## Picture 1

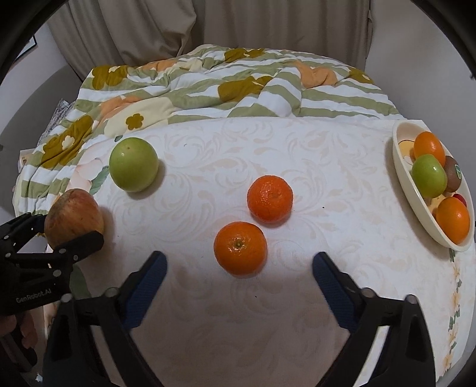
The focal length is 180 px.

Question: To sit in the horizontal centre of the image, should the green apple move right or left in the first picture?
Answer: Right.

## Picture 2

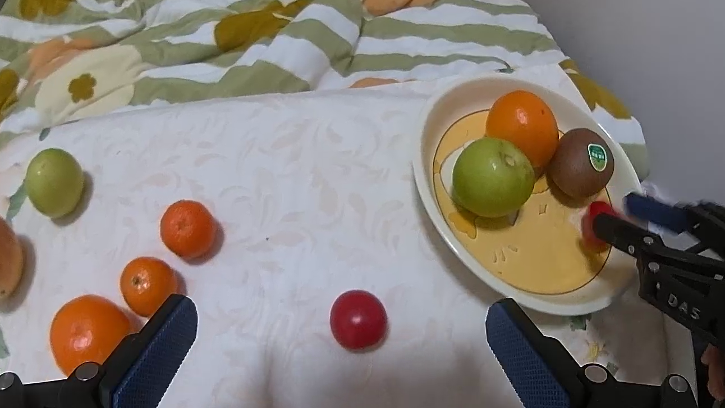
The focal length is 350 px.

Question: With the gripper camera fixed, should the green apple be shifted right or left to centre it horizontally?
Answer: Left.

